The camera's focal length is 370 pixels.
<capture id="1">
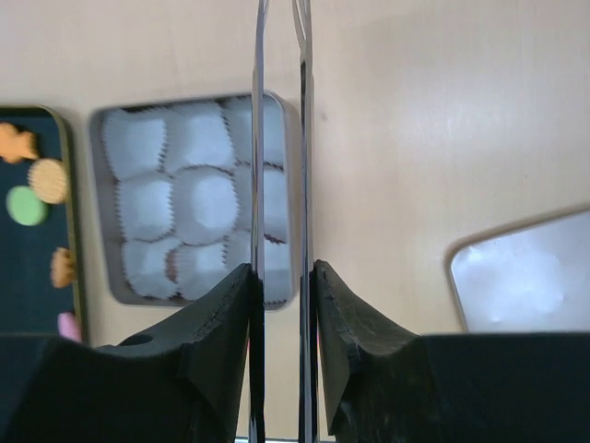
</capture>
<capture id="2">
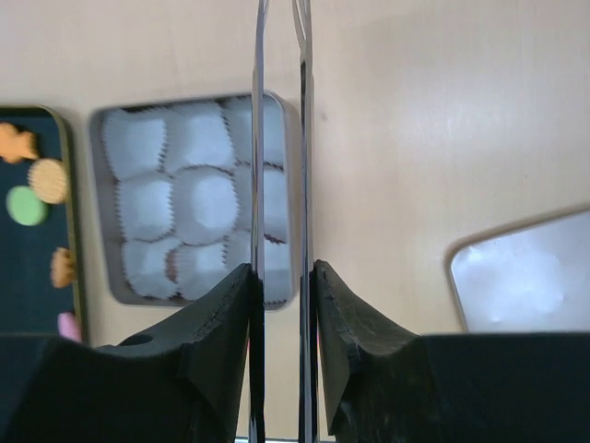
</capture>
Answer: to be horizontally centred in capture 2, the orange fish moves right.
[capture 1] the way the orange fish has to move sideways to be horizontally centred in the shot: right.
